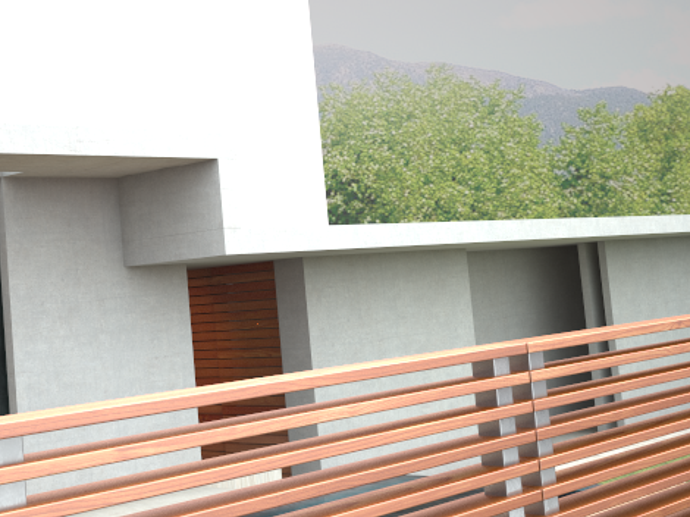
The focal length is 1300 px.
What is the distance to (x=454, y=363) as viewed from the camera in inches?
144

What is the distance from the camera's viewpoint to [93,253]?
12.9 m

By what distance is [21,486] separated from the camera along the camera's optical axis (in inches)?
101

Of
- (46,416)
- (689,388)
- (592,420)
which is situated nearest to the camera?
(46,416)

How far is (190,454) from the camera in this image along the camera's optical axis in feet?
44.9

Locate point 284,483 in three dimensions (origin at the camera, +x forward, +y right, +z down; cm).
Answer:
(322, -15, 55)

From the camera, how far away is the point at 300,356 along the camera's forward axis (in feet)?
50.5

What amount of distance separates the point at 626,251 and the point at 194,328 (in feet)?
25.3

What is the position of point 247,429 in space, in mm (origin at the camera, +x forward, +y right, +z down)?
(3017, -227, 393)

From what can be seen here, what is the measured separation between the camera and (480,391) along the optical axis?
3.73 metres

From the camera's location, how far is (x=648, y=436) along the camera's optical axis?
4.43 meters

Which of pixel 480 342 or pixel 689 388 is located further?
pixel 480 342

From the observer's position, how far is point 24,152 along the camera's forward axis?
34.5ft

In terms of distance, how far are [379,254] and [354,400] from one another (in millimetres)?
12979

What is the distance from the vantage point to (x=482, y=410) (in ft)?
12.4

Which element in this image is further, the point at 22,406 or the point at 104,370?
the point at 104,370

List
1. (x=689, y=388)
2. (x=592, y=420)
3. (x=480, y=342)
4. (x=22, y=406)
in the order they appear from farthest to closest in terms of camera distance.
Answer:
(x=480, y=342)
(x=22, y=406)
(x=689, y=388)
(x=592, y=420)

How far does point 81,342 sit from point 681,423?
29.2 feet

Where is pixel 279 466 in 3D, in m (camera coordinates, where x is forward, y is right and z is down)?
(3.09, -0.16, 0.49)

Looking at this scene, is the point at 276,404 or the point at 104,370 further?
the point at 276,404

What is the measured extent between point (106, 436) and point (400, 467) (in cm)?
983

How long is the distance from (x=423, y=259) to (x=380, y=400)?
13.7 meters

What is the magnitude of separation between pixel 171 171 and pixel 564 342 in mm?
8977
